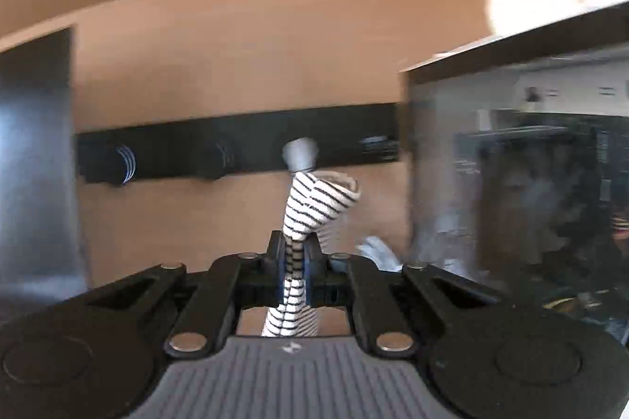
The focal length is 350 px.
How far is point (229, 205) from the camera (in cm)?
46.0
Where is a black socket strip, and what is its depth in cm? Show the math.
Location: (240, 149)
Opposite edges: (235, 114), (240, 174)
Size in the image = √((240 − 235)² + (174 − 114)²) = 60 px
Real size ≈ 8.0 cm
Distance = focal length × real size / size in the image = 350 × 8.0 / 60 = 46.7 cm
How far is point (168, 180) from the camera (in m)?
0.460
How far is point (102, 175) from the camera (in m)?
0.455
